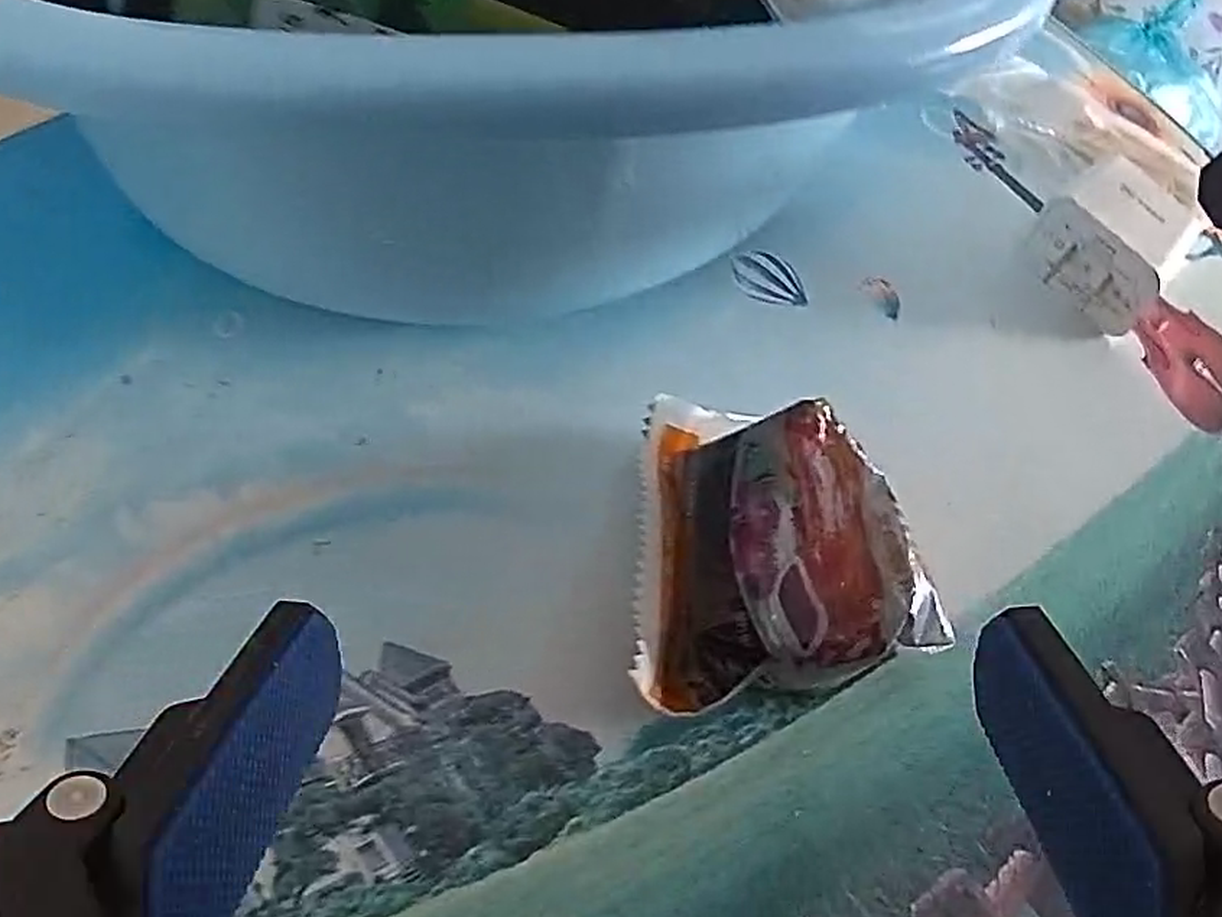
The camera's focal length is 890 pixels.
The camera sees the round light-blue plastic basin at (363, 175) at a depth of 4.6 inches.
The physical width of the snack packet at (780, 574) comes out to 1.8 inches.
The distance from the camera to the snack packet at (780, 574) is 5.2 inches.
